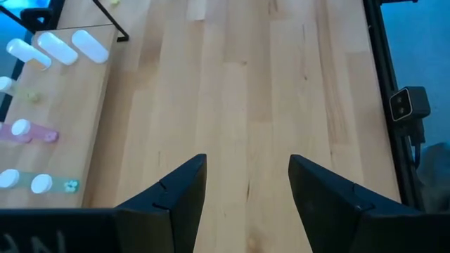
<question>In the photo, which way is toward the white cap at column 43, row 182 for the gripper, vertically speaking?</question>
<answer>down</answer>
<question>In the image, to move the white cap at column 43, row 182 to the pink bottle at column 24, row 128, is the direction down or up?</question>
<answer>up</answer>
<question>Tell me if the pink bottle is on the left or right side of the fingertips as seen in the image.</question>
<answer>left</answer>
